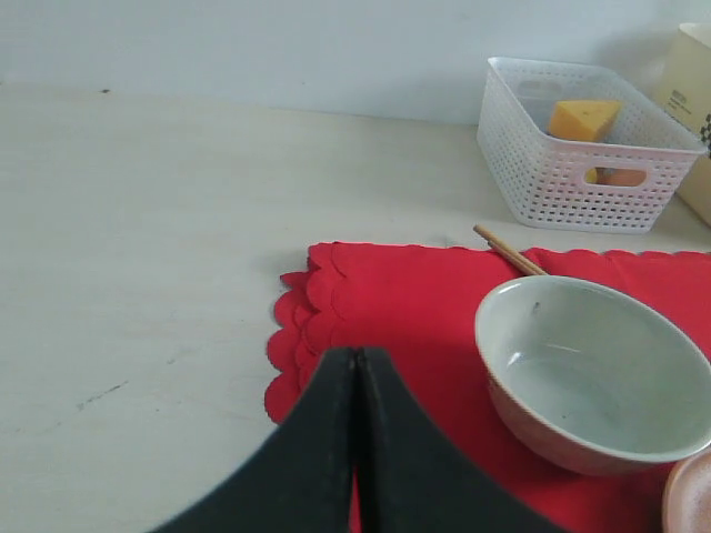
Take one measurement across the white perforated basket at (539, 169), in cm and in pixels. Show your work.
Actual size ≈ 22.3 cm
Edge pixels: (476, 138), (697, 157)
Apparent size = √((697 - 476)² + (157 - 138)²) = 222 px
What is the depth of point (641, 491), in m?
0.292
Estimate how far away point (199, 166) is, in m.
0.530
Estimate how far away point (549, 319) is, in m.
0.354
